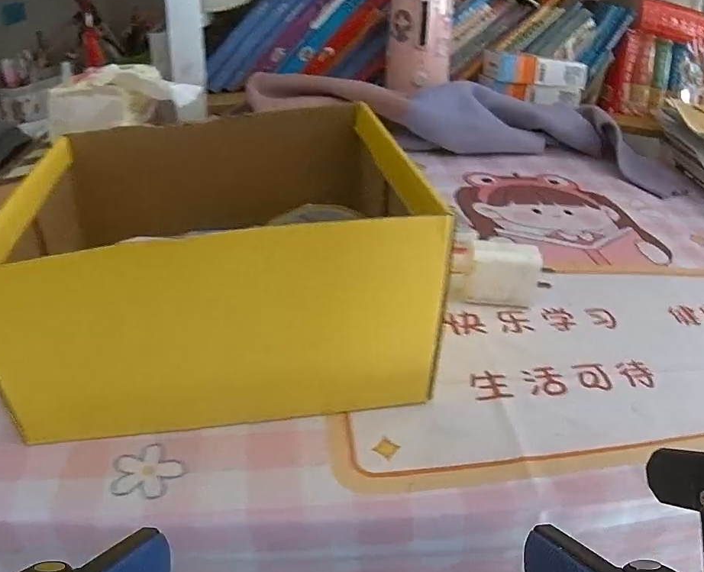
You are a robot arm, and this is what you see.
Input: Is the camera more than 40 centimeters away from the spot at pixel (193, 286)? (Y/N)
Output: N
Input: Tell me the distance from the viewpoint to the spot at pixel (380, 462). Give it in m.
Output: Around 0.286 meters.
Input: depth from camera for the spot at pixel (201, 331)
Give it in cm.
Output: Roughly 26.5 centimeters.
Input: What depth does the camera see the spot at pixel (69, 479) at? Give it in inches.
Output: Approximately 10.5 inches.
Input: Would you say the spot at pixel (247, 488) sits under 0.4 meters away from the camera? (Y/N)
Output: Y
